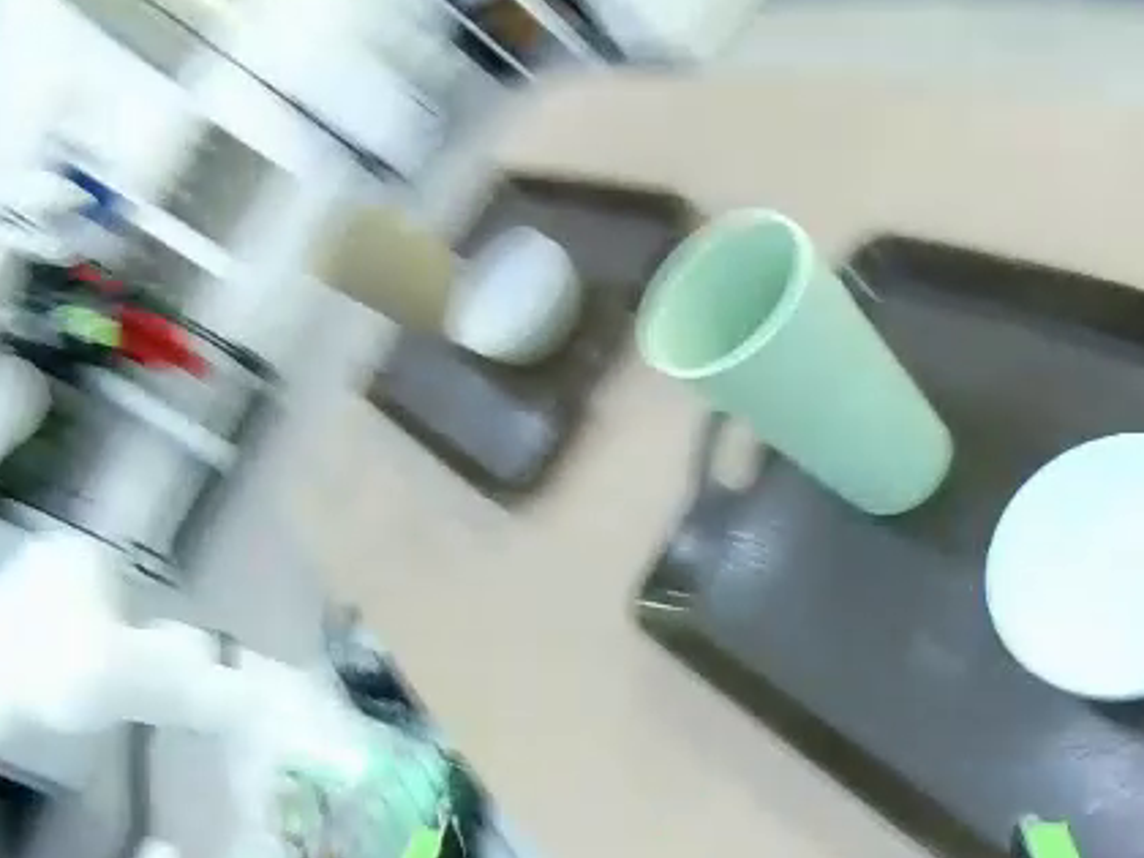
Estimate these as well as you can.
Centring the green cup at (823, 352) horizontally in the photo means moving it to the left.
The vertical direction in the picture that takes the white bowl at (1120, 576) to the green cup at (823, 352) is up.
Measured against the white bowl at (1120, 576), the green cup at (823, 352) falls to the left in the image.
